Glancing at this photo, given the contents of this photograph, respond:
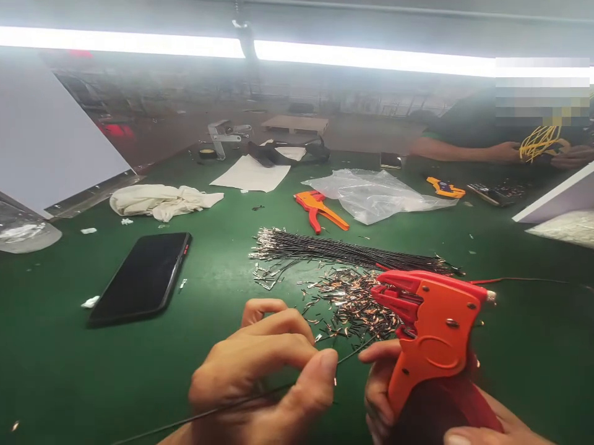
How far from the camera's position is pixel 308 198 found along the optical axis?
0.455 m

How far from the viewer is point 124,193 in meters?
0.410

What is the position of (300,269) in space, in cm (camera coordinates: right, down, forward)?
(0.6, 10.0, 31.6)

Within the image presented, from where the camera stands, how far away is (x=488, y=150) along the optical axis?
589mm

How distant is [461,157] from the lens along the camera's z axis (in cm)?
62.8

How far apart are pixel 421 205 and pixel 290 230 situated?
31.1cm

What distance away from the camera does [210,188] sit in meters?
0.515

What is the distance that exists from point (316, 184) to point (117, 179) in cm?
50.9

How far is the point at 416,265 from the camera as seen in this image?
299 mm

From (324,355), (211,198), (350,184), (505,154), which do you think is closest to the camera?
(324,355)

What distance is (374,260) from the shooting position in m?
0.308

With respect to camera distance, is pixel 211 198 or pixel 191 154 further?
pixel 191 154

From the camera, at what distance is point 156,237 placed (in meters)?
0.365

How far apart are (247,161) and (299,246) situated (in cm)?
47.1

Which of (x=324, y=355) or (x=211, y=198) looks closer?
(x=324, y=355)

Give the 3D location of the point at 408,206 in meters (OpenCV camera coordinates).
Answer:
(0.259, -0.049, 0.428)

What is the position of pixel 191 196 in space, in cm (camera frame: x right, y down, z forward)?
(-22.0, -7.4, 44.2)

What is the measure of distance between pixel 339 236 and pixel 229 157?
1.921ft

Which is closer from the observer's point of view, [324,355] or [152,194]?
[324,355]

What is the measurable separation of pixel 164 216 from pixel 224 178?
0.216m

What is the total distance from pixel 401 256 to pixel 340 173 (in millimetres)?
288

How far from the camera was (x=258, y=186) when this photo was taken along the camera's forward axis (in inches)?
20.88

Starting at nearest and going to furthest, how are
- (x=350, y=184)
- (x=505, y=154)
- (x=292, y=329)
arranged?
(x=292, y=329) < (x=350, y=184) < (x=505, y=154)
